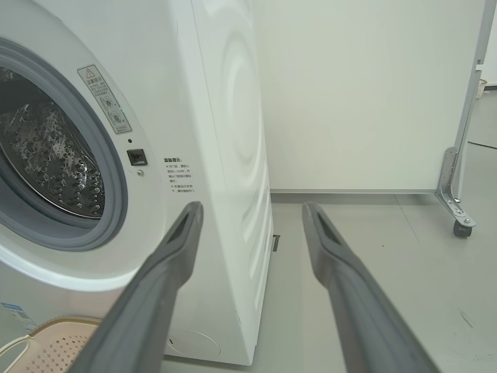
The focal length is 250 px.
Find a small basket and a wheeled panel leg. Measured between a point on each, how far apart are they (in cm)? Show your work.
Small basket: at (55, 341), depth ≈ 52.4 cm
Wheeled panel leg: at (464, 223), depth ≈ 73.8 cm
Difference in the image plane ≈ 109.7 cm
Depth difference = 73.8 - 52.4 = 21.4 cm
Distance = √(difference in the image plane² + depth difference²) = √(109.7² + 21.4²) = 111.8 cm
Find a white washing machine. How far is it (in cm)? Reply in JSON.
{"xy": [87, 125], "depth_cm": 31.2}
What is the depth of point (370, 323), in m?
0.060
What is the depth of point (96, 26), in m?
0.239
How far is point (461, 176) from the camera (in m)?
0.837
